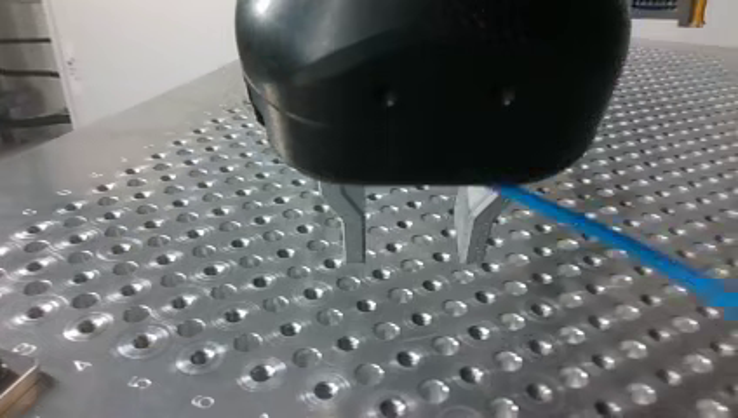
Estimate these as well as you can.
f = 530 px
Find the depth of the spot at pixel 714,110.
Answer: Around 41.4 centimeters.
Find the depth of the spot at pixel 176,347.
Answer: Around 16.5 centimeters.
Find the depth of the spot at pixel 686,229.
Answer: Around 24.9 centimeters.
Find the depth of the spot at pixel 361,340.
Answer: Around 17.2 centimeters.
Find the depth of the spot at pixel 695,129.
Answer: Around 37.1 centimeters.
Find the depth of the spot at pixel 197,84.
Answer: Around 39.3 centimeters.
